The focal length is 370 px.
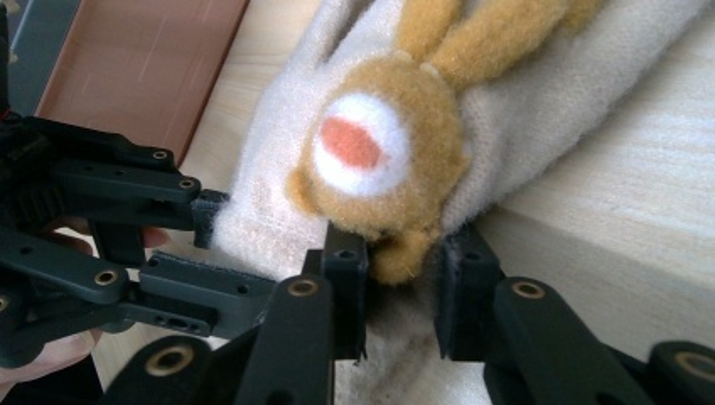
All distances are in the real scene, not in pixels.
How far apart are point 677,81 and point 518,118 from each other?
0.043 metres

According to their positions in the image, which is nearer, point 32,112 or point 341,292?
point 341,292

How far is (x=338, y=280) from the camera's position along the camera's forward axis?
0.071 m

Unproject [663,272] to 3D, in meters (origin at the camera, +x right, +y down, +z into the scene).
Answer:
(0.065, 0.015, 0.078)

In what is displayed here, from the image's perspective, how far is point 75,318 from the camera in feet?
0.319

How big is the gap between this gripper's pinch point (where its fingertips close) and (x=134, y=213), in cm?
9.9

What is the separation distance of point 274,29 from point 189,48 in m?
0.052

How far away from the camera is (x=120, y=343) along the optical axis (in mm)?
234

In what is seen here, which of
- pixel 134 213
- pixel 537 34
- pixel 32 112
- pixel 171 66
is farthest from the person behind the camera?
pixel 171 66

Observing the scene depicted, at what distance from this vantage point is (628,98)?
88 millimetres

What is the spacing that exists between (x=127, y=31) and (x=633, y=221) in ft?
0.748

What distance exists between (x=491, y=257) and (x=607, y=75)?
4.2 centimetres

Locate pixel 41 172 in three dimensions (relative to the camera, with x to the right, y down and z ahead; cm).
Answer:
(-11.3, -1.1, 13.0)

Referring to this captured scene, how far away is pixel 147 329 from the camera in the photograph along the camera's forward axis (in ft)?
0.707

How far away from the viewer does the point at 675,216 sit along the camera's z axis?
7.8 centimetres

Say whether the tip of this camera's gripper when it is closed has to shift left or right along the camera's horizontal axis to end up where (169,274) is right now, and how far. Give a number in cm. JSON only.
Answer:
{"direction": "left", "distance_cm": 6.2}

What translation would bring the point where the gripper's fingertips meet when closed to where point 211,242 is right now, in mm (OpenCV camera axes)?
(-63, 8, 24)

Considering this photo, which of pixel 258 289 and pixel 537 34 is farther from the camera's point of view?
pixel 258 289

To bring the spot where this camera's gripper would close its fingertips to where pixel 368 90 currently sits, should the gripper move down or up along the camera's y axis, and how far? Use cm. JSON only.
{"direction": "up", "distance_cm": 2.9}

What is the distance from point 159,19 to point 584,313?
230 mm

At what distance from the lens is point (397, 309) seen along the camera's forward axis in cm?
8.5

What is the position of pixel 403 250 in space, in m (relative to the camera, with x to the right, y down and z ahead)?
(0.010, 0.010, 0.079)

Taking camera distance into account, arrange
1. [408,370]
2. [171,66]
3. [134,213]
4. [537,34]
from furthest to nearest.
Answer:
[171,66], [134,213], [408,370], [537,34]

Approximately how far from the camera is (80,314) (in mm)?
98

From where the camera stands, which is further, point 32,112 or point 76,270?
point 32,112

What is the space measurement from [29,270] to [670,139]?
16.1 centimetres

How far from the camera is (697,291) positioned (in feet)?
0.242
